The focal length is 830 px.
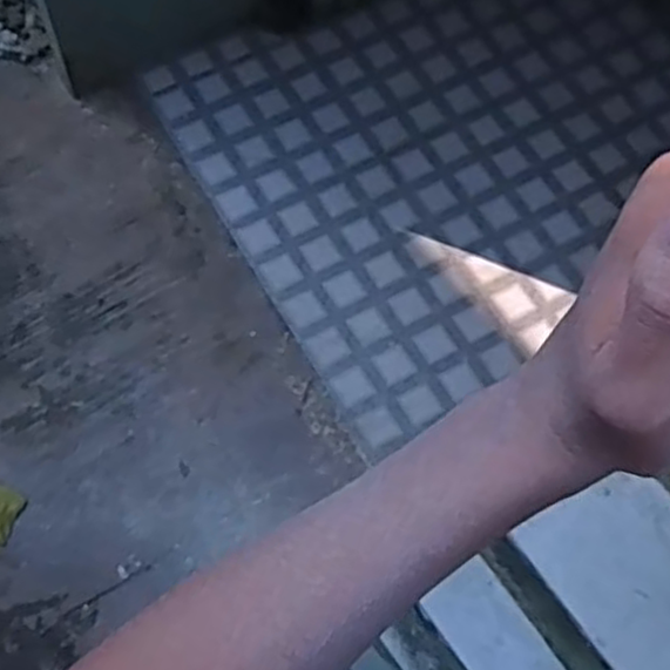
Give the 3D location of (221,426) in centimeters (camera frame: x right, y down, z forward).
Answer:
(-23.1, 18.6, 165.9)

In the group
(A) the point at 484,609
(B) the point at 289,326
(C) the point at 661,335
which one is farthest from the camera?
(B) the point at 289,326

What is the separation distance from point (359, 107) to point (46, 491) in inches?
43.90

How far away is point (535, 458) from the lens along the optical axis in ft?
0.850

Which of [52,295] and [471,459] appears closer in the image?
[471,459]

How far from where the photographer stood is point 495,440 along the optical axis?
26.5cm

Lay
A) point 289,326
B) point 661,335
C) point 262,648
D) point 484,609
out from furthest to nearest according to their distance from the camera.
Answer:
point 289,326
point 484,609
point 262,648
point 661,335

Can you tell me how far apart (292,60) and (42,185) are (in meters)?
0.657

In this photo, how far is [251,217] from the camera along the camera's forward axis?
1.854 metres

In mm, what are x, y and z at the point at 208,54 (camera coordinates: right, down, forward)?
(-305, -659, 2055)

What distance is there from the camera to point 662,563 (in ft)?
1.494

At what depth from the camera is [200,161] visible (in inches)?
74.63

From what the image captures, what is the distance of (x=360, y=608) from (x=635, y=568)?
0.250 m

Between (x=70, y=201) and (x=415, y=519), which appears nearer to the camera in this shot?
(x=415, y=519)

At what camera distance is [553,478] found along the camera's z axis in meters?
0.260

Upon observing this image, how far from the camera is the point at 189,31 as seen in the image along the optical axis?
2114mm

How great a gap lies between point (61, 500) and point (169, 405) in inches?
11.15

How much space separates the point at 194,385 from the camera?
1.687 meters

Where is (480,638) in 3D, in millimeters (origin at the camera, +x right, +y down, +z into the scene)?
(127, 265, 706)

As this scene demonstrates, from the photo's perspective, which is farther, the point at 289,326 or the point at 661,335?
the point at 289,326

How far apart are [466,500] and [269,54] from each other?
76.30 inches

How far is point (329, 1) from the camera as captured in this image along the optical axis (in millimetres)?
2085

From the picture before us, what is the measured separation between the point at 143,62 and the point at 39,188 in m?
0.423
